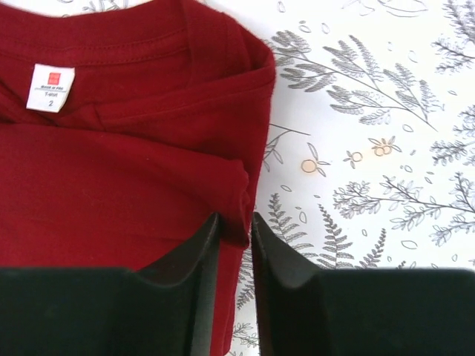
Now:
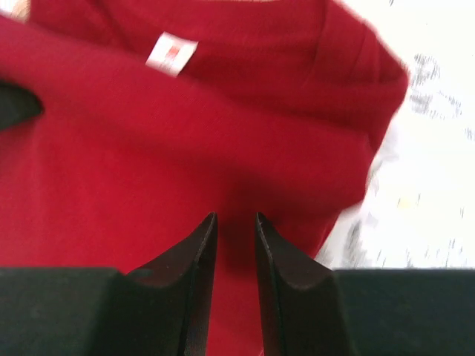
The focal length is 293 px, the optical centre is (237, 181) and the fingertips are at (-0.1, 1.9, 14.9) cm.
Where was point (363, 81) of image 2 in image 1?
[238, 71]
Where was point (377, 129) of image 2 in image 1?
[262, 114]
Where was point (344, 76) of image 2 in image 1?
[221, 70]
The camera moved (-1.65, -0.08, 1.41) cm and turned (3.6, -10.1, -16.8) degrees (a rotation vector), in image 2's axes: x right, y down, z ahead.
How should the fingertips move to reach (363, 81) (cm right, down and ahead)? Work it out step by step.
Same point in image 1: (238, 71)
Lens distortion: small
With the camera's turn undone = (238, 71) rotated by (-3.6, 10.1, 16.8) degrees = (318, 101)
Parallax in x = 318 − 363 = -45 px
Pixels from centre = 318 − 237 = 81 px
Depth = (focal length × move right − pixels from centre × move ahead) ÷ parallax = (293 × (-1.65) − 81 × 1.41) ÷ (-45) = (-483.45 − 114.21) ÷ (-45) = -597.66 ÷ (-45) = 13.3 cm
Right of the camera = (x − centre x) × depth ÷ focal length = (363 − 237) × 13.3 ÷ 293 = 5.7 cm
Down from the camera = (y − centre y) × depth ÷ focal length = (81 − 181) × 13.3 ÷ 293 = -4.5 cm
Offset = (right, down, depth) − fingertips = (5.7, -4.5, 13.3) − (-0.1, 1.9, 14.9) = (5.8, -6.4, -1.6) cm
Between the fingers? no
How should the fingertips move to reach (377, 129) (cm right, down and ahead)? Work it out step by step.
Same point in image 1: (262, 114)
Lens distortion: small
With the camera's turn undone = (262, 114) rotated by (-3.6, 10.1, 16.8) degrees = (330, 149)
Parallax in x = 330 − 377 = -47 px
Pixels from centre = 330 − 237 = 93 px
Depth = (focal length × move right − pixels from centre × move ahead) ÷ parallax = (293 × (-1.65) − 93 × 1.41) ÷ (-47) = (-483.45 − 131.13) ÷ (-47) = -614.58 ÷ (-47) = 13.1 cm
Right of the camera = (x − centre x) × depth ÷ focal length = (377 − 237) × 13.1 ÷ 293 = 6.3 cm
Down from the camera = (y − centre y) × depth ÷ focal length = (129 − 181) × 13.1 ÷ 293 = -2.3 cm
Offset = (right, down, depth) − fingertips = (6.3, -2.3, 13.1) − (-0.1, 1.9, 14.9) = (6.4, -4.2, -1.8) cm
Between the fingers? no
